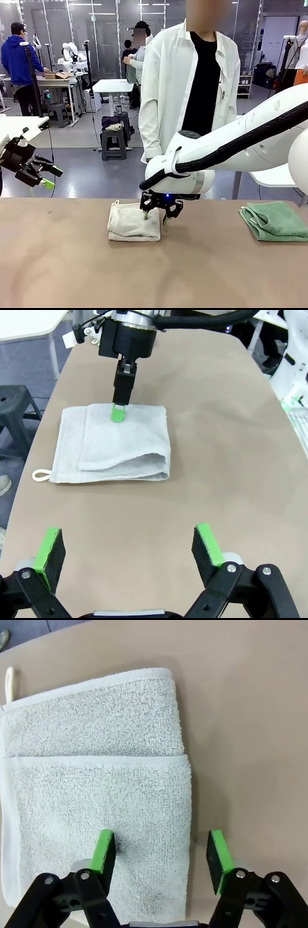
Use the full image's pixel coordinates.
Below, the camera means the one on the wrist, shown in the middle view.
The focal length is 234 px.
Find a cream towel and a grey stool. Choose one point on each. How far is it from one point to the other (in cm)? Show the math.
Cream towel: pixel (117, 448), depth ≈ 42.0 cm
Grey stool: pixel (10, 405), depth ≈ 114.8 cm
Offset across the image ≈ 70.3 cm
Depth offset = 114.8 − 42.0 = 72.8 cm
Distance = √(offset across the image² + depth offset²) = √(70.3² + 72.8²) = 101.2 cm
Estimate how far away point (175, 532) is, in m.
0.336
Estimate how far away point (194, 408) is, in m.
0.490
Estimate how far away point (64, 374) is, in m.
0.557
